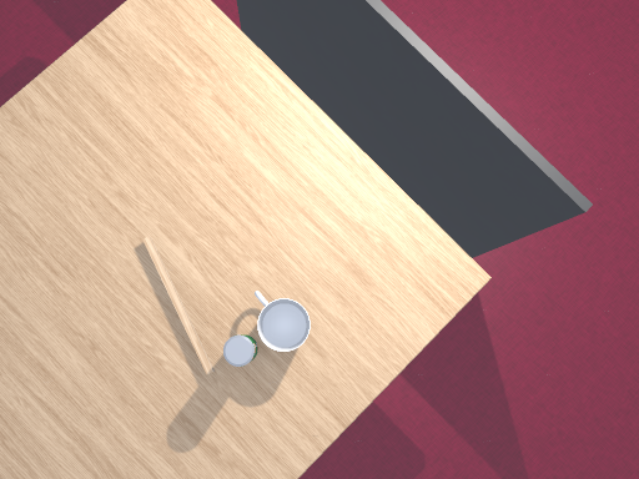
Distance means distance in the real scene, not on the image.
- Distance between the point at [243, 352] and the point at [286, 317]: 158 millimetres
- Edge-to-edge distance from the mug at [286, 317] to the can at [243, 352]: 14 millimetres
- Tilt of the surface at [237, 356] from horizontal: 1°
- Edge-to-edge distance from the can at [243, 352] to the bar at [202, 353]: 41 millimetres
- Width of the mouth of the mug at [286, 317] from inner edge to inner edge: 91 millimetres
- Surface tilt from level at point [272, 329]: 1°
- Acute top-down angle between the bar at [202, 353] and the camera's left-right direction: 63°
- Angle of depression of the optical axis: 81°
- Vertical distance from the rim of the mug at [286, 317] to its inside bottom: 85 millimetres
